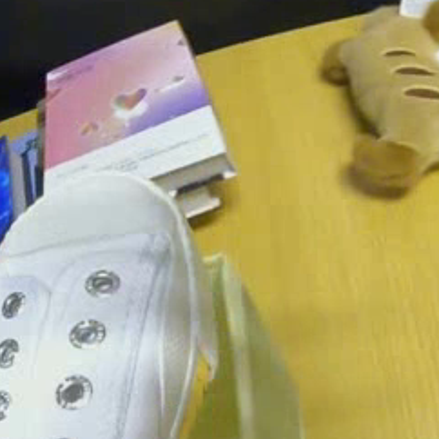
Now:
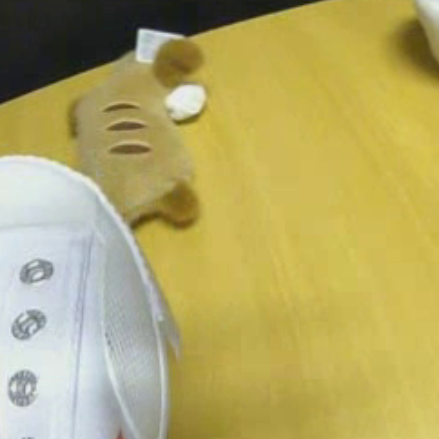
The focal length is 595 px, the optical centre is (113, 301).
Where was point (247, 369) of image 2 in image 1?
out of view
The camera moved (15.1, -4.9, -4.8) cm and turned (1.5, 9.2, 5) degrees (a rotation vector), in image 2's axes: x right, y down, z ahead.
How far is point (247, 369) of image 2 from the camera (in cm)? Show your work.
In image 1: out of view, so can't triangulate
Depth ≈ 41.6 cm
